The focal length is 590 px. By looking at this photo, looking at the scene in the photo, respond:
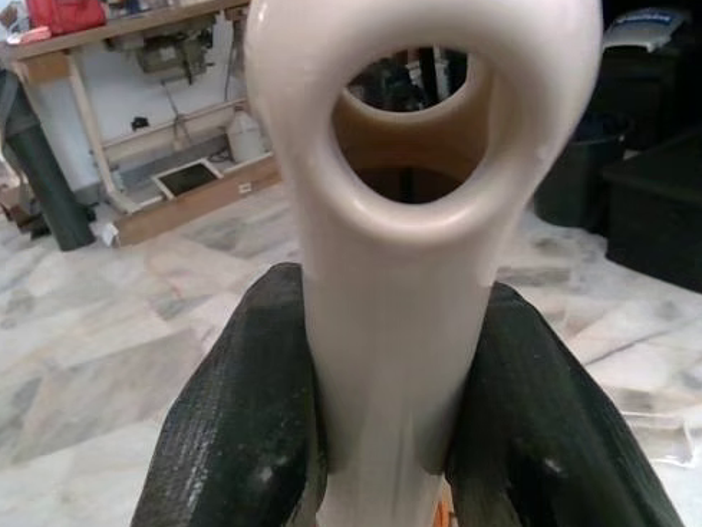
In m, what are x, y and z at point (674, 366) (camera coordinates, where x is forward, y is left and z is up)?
(1.149, -0.625, -0.200)

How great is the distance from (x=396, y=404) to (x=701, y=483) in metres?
1.086

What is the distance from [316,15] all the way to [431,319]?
0.113 feet

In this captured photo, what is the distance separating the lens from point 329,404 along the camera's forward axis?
0.072m

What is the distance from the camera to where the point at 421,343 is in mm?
63

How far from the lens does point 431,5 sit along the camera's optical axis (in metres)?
0.060

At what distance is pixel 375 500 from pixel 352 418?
18mm

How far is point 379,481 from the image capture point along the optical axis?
0.079 meters

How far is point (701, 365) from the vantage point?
114.3 cm

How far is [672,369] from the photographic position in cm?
114.3

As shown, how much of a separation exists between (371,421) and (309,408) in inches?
0.42

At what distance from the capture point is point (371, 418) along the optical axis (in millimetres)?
71

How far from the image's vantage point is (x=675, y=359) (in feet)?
3.817

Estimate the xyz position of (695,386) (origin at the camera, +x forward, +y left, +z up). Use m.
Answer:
(1.102, -0.637, -0.228)

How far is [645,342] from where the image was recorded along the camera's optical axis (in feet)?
3.997

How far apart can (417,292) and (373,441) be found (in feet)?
0.080

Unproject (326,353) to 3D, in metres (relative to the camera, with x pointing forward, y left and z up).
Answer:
(0.067, 0.003, -0.010)

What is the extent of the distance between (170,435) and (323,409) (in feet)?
0.063
